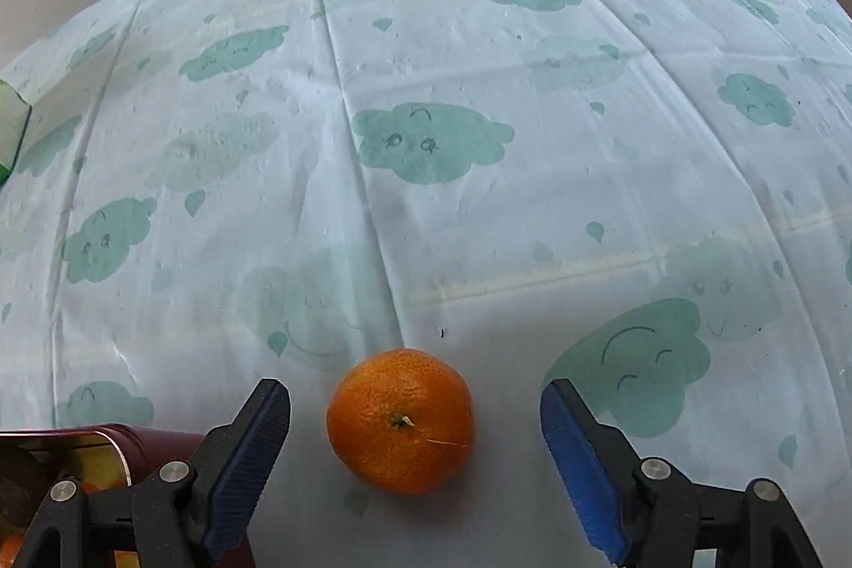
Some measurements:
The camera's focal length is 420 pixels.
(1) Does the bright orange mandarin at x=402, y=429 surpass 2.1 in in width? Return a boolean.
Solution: false
